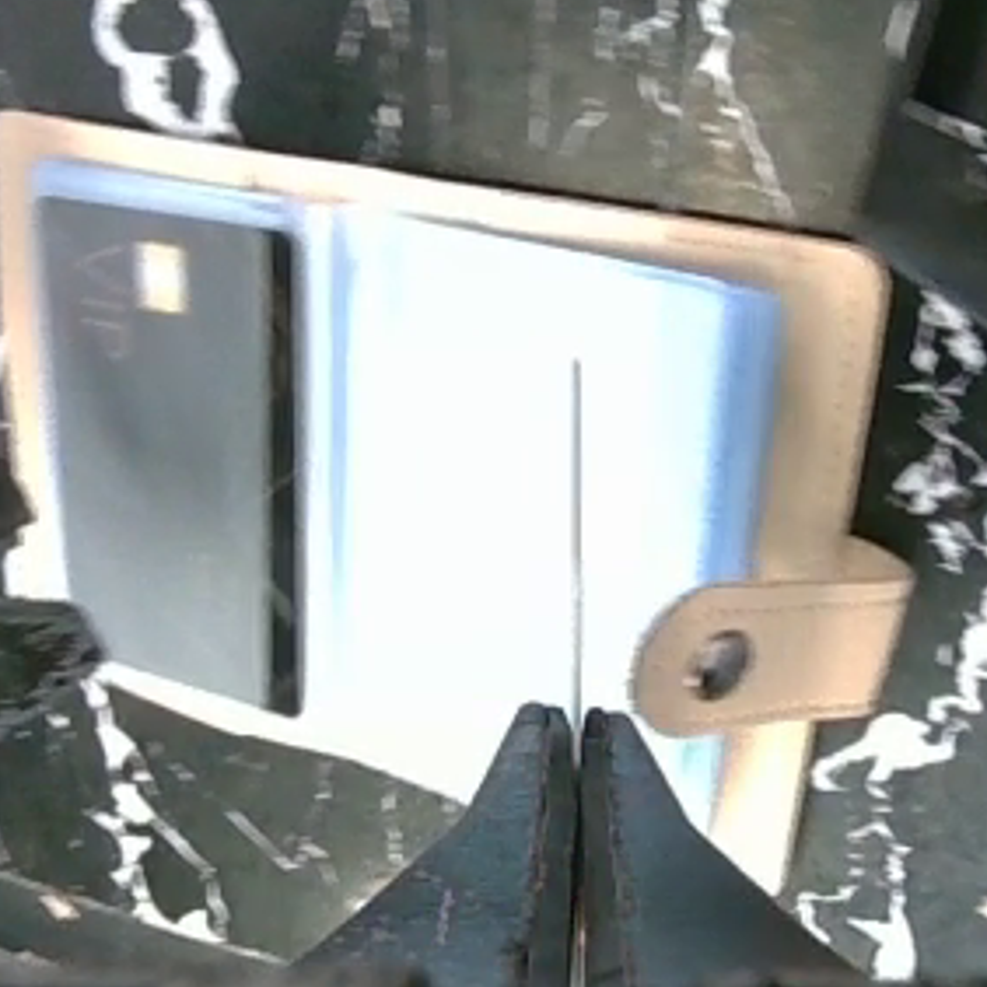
Give me the longest visible dimension of the dark grey VIP card.
a) 259 mm
b) 455 mm
c) 84 mm
d) 148 mm
c) 84 mm
Could you estimate how far the dark grey VIP card is from the camera?
a) 225 mm
b) 135 mm
a) 225 mm
